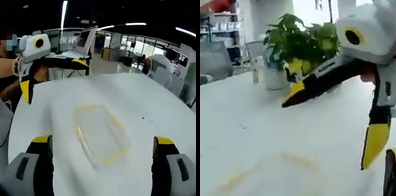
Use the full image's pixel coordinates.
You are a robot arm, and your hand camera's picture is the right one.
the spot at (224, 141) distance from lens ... 19 inches.
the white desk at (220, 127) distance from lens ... 22 inches.
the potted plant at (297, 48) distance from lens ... 27 inches.
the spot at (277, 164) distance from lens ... 15 inches.
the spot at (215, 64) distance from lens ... 87 inches.
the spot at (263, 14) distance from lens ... 248 inches.
